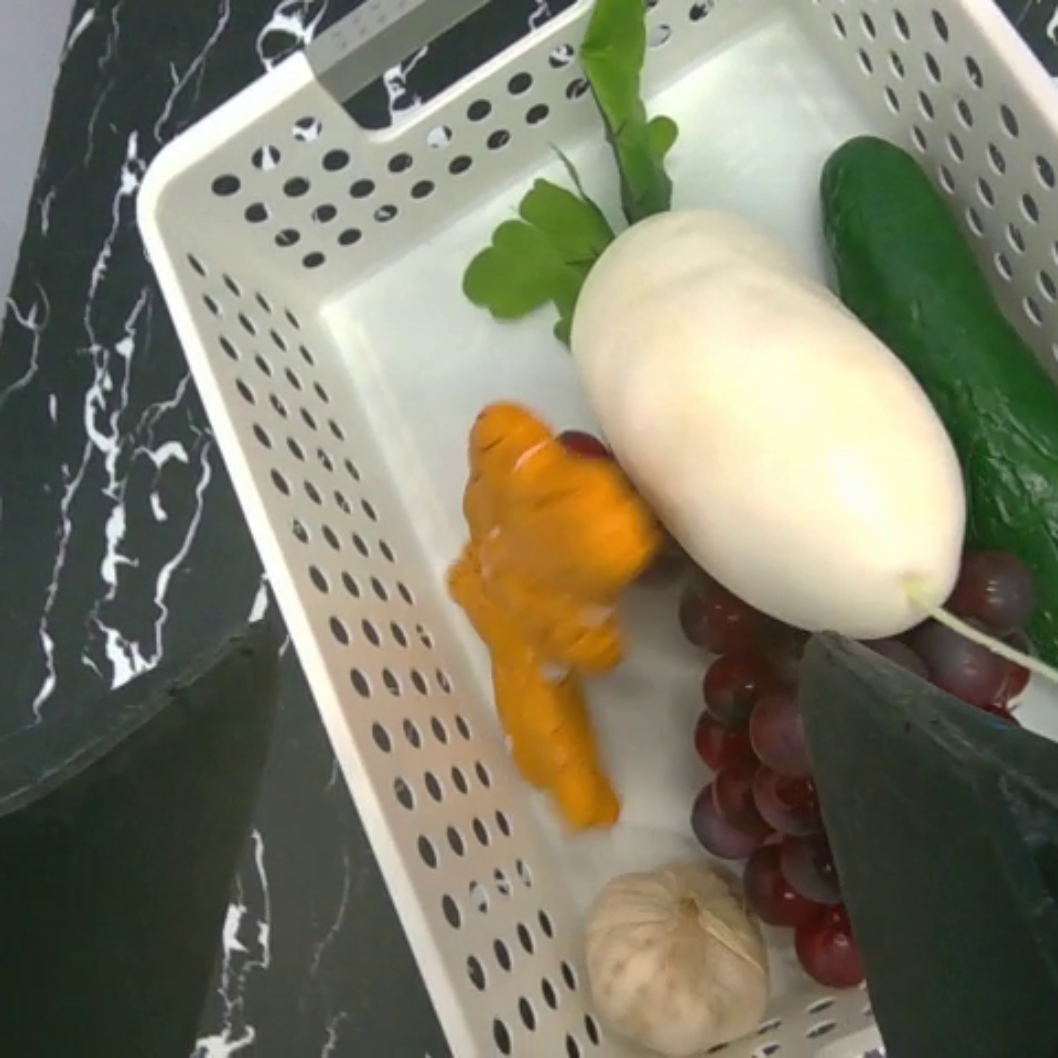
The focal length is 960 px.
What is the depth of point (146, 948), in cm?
10.2
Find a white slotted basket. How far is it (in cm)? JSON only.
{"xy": [294, 287], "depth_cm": 32.3}
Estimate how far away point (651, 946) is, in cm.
23.1
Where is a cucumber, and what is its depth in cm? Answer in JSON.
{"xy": [999, 419], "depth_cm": 22.8}
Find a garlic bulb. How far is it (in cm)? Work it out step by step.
Position in the image: (668, 959)
Edge pixels: (590, 984), (763, 934)
Apparent size = √((763 − 590)² + (984 − 934)²) = 180 px
Real size ≈ 4.6 cm
Distance = focal length × real size / apparent size = 960 × 4.6 / 180 = 24.5 cm
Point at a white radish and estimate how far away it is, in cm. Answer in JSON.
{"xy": [768, 419], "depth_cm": 18.2}
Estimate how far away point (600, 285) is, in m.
0.218
